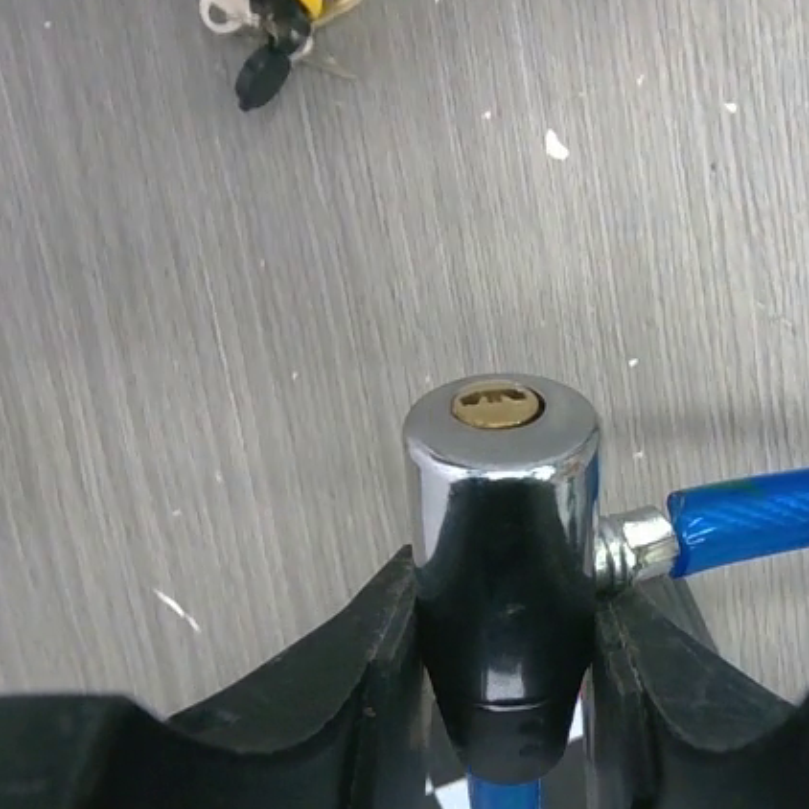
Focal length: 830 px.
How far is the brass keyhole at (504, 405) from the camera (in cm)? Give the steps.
True size ≈ 1.1 cm
Opposite edges: (453, 405), (543, 405)
Apparent size = 543 − 453 = 90 px
Distance from the camera = focal length × true size / apparent size = 830 × 1.1 / 90 = 10.1 cm
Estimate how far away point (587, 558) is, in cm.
10.7
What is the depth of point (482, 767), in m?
0.12
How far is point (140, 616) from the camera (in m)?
0.35
